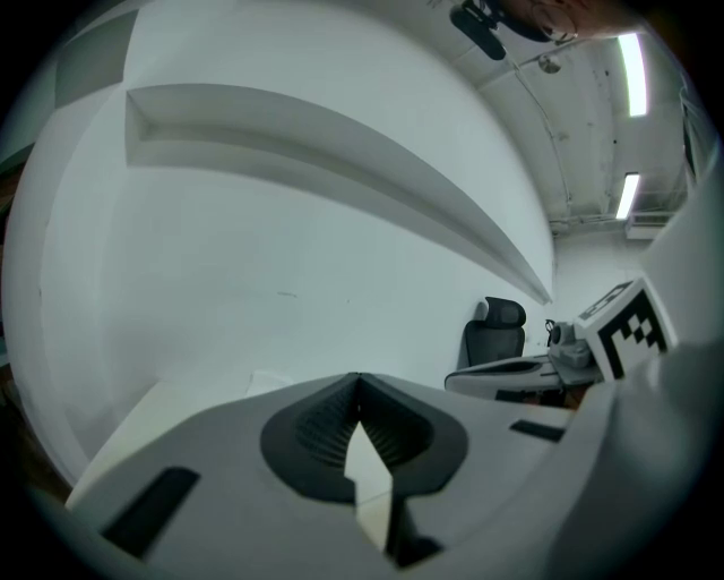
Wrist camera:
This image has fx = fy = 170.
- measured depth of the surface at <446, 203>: 61 cm
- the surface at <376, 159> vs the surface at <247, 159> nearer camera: the surface at <247, 159>
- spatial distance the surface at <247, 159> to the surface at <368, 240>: 42 cm
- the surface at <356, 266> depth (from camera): 50 cm
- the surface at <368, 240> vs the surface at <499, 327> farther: the surface at <499, 327>
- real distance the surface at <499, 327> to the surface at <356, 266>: 92 cm
